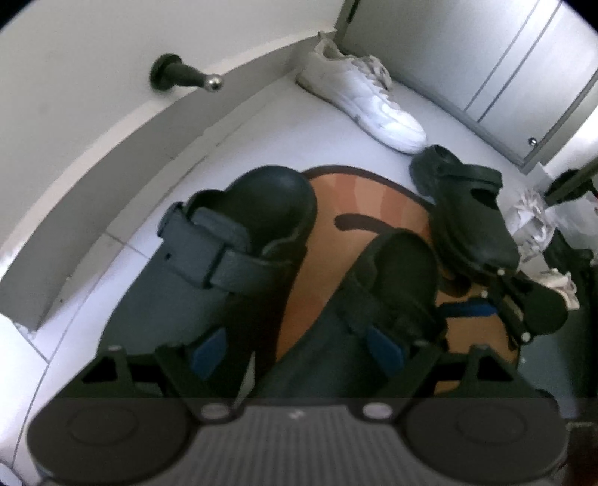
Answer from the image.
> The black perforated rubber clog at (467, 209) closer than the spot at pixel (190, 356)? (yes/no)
no
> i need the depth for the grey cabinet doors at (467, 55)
49.6 centimeters
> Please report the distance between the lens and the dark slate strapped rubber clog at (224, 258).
15.5 centimeters
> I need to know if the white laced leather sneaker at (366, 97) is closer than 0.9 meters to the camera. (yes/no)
yes
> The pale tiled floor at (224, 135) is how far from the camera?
34.8 centimeters
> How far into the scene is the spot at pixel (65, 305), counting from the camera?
18.7 centimeters
